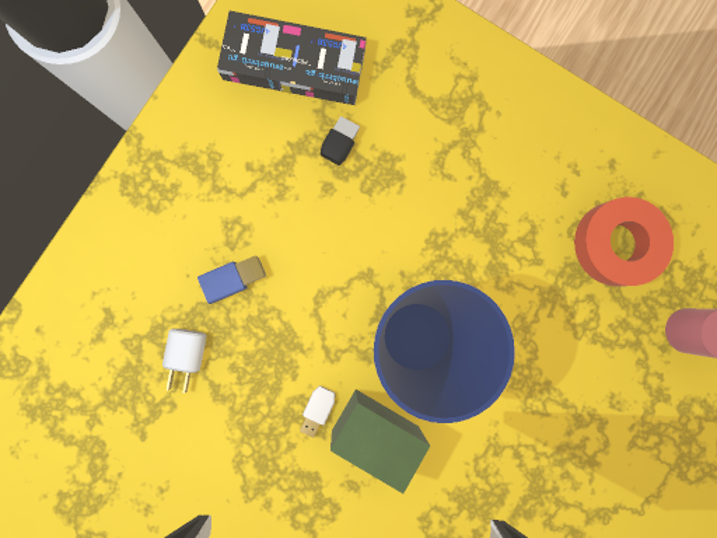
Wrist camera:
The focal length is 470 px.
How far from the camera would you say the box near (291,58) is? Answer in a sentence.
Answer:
The estimated depth of the box near (291,58) from the camera is 14.5 inches.
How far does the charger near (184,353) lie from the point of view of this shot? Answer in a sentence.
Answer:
The z-distance from the camera to the charger near (184,353) is 14.0 inches.
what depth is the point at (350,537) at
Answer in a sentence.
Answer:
The point at (350,537) sits 14.5 inches from the camera.
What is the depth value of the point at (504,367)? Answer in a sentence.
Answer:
The distance from the camera to the point at (504,367) is 11.0 inches.
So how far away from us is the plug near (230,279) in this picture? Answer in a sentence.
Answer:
From where the picture was taken, the plug near (230,279) is about 14.3 inches away.
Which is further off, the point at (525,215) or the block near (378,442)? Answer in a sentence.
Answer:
Of the point at (525,215) and the block near (378,442), the camera is farther from the point at (525,215).
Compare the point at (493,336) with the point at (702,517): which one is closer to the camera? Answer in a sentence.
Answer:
The point at (493,336) and the point at (702,517) differ in depth, and the closer of them is the point at (493,336).
